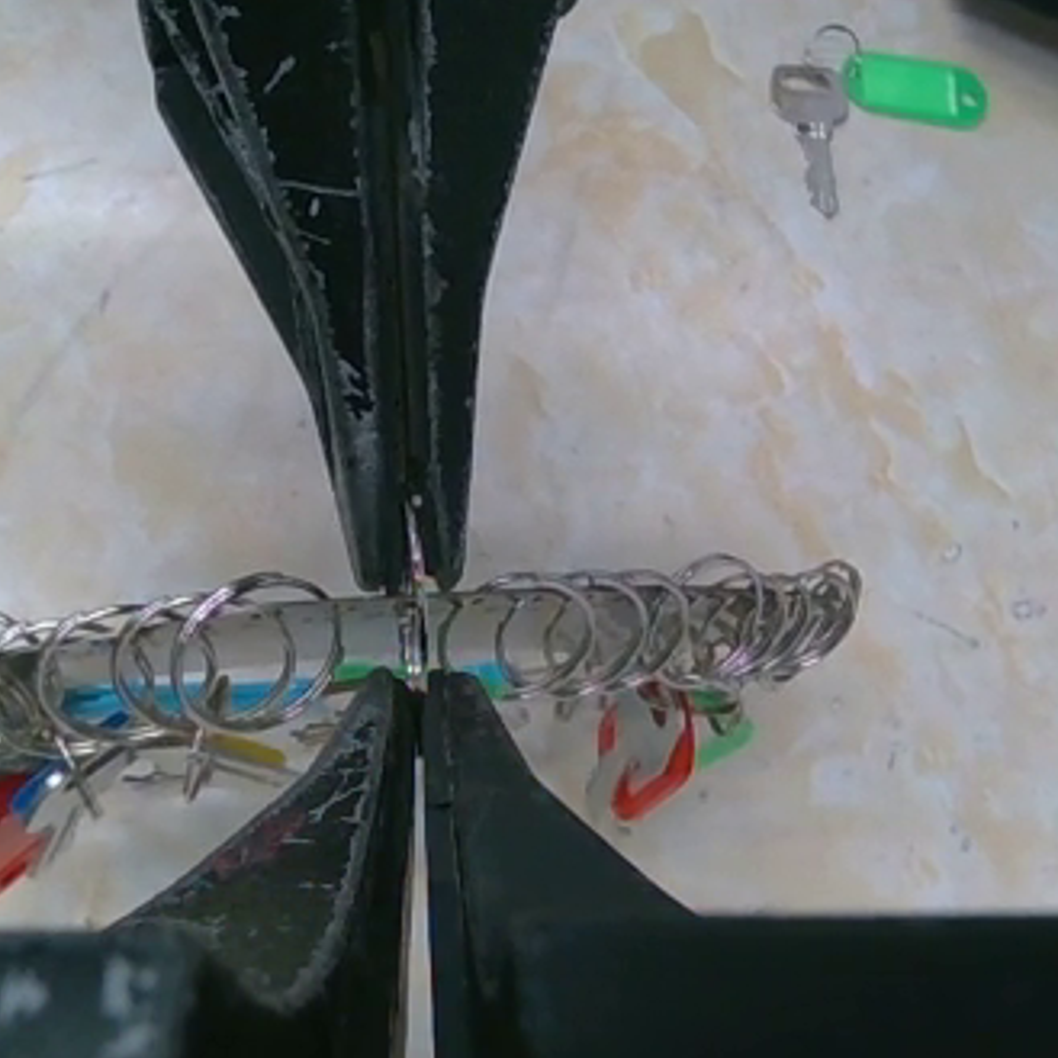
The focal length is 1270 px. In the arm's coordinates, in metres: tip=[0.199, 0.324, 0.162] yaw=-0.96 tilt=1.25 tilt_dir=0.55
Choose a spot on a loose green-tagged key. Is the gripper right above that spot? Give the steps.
Loose green-tagged key: pixel (889, 85)
Spot straight below the gripper: (308, 852)
Offset right in the picture: about 0.168 m
Offset up in the picture: about 0.236 m
Picture right, in the arm's axes = (cos(yaw), sin(yaw)) = (cos(-0.96), sin(-0.96)) = (0.574, -0.819)
Picture up, in the arm's axes = (-sin(yaw), cos(yaw)) = (0.819, 0.574)
Move = offset right * picture right + offset up * picture up = 0.168 * (0.574, -0.819) + 0.236 * (0.819, 0.574) = (0.290, -0.002) m
New position = tip + move = (0.199, 0.324) + (0.290, -0.002) = (0.489, 0.322) m
Length of the move = sqrt(0.290^2 + (-0.002)^2) = 0.290 m
Lined up (within 0.02 m)? 0.290 >= 0.02, so no
